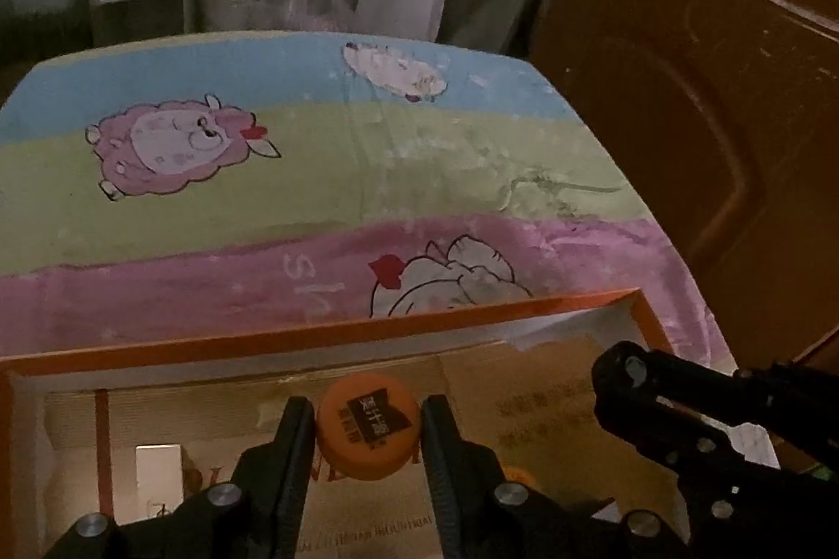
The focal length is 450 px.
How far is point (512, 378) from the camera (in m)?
0.198
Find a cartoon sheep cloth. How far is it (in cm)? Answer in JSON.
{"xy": [150, 148], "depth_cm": 25.0}
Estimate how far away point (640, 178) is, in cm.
62.0
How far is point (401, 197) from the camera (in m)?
0.258
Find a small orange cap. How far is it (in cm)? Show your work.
Pixel: (368, 420)
Opposite edges: (368, 372), (368, 480)
Apparent size = 480 - 372 = 108 px
Actual size ≈ 3.1 cm
Distance from the camera = focal length * actual size / apparent size = 450 * 3.1 / 108 = 12.9 cm
